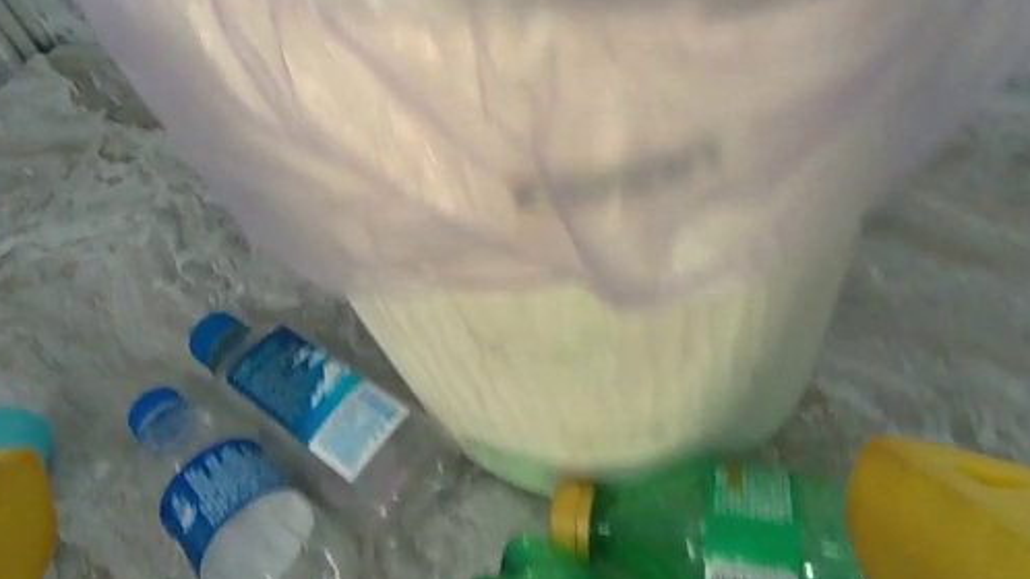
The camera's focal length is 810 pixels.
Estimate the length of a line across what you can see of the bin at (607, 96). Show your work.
Real size ~ 22.1 cm
Edge pixels: (135, 85), (1000, 85)
Size in the image = 1000 - 135 = 865 px
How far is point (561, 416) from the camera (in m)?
0.30
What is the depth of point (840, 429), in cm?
36.3
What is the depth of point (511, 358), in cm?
26.5
